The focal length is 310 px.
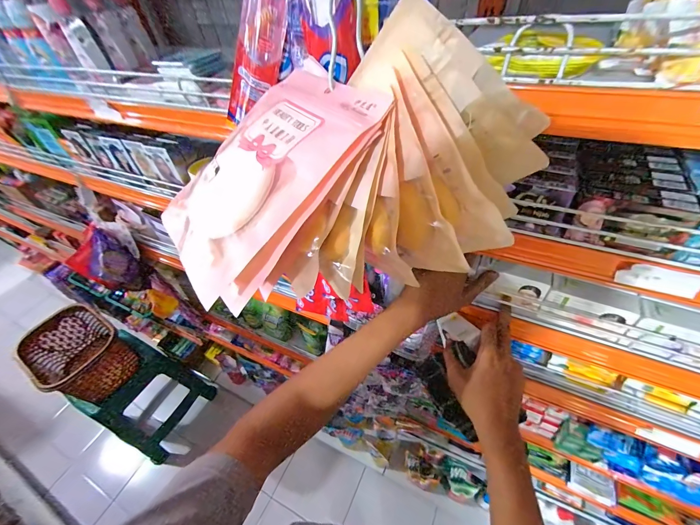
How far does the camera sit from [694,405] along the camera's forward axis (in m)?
0.438

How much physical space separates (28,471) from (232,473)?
73.84 inches

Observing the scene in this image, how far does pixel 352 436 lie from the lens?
120.3cm

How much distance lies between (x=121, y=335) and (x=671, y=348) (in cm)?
154.4

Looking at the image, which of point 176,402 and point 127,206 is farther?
point 176,402

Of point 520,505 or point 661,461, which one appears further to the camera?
point 661,461

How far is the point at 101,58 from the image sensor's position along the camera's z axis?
20.74 inches

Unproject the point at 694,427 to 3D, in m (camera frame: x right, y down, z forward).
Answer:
(0.503, 0.241, 0.445)

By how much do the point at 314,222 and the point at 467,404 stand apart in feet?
1.028

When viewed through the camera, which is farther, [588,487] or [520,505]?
[588,487]

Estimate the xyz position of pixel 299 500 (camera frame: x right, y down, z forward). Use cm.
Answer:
(-19.7, 93.5, 119.8)

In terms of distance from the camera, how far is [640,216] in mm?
284

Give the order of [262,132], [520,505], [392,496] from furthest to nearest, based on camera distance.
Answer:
[392,496], [520,505], [262,132]

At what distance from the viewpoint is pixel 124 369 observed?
1118mm

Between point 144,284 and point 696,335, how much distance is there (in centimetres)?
118.4

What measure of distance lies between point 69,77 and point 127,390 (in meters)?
1.077

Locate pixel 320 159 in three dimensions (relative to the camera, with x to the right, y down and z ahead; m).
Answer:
(-0.018, -0.062, 0.184)

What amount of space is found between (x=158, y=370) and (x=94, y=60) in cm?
109.3

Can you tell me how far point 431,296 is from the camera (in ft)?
1.249

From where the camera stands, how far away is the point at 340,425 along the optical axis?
1.200 meters

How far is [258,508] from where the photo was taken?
3.867 ft

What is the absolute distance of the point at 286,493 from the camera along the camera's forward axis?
1209 mm

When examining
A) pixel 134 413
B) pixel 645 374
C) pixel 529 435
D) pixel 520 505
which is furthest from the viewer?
pixel 134 413
